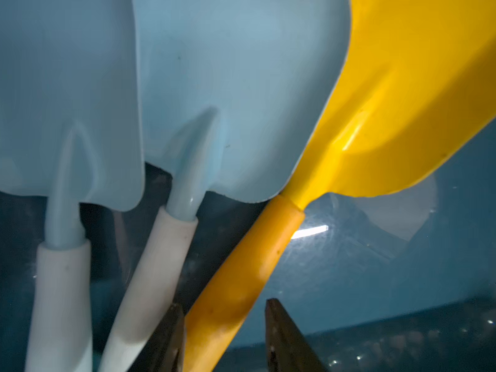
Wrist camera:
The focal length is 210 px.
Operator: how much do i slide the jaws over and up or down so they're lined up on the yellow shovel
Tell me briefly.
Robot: 8.6 centimeters right and 9.0 centimeters up in the gripper frame.
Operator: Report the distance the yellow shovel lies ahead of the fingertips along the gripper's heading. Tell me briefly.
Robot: Something like 3.4 centimeters.
